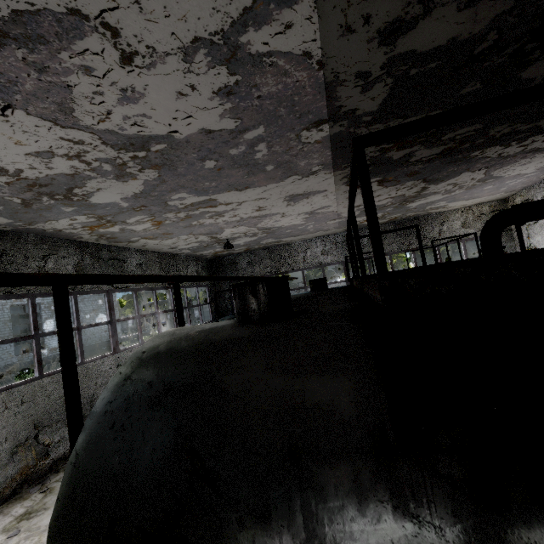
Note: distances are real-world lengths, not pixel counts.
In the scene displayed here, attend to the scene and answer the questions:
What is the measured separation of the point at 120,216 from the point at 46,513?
23.9ft

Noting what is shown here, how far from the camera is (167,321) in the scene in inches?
2149

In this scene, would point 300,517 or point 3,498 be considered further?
point 3,498

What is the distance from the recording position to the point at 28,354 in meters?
28.1

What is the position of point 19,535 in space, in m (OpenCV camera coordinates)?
(-5.09, 5.31, 5.48)

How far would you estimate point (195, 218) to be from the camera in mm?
9352

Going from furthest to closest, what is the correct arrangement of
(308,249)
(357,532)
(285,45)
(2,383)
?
1. (2,383)
2. (308,249)
3. (285,45)
4. (357,532)

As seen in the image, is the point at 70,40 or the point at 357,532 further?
the point at 70,40

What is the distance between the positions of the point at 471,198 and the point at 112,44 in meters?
15.8

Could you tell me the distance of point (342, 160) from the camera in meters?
6.71

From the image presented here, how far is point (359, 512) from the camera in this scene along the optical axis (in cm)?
152

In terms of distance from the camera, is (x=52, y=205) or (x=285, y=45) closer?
(x=285, y=45)

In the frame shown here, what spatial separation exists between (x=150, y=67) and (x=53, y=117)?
67.4 inches

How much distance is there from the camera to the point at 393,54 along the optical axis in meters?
3.68

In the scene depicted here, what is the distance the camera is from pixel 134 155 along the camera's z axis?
5.02 metres

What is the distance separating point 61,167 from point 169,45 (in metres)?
3.47

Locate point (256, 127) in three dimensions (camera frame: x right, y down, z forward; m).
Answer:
(-0.28, -2.55, 4.78)

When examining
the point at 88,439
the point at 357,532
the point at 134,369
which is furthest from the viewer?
the point at 134,369

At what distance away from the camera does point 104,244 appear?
10.7 metres

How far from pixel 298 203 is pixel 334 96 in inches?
211

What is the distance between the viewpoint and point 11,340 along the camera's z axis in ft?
24.0

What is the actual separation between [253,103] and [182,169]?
7.82 feet

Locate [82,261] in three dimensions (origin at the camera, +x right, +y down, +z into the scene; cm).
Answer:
(-677, -38, 969)
